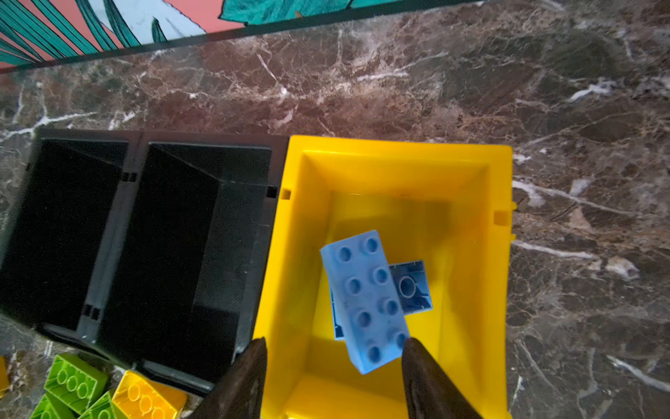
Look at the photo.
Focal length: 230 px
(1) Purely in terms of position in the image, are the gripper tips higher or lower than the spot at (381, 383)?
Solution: Higher.
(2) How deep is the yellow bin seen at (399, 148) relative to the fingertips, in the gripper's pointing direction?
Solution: Roughly 6.8 centimeters.
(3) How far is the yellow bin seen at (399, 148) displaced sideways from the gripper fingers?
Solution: Right: 3.8 centimeters.
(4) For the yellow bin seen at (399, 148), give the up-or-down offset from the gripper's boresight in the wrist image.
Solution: Up: 6.1 centimeters.
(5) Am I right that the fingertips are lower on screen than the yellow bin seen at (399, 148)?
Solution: Yes.
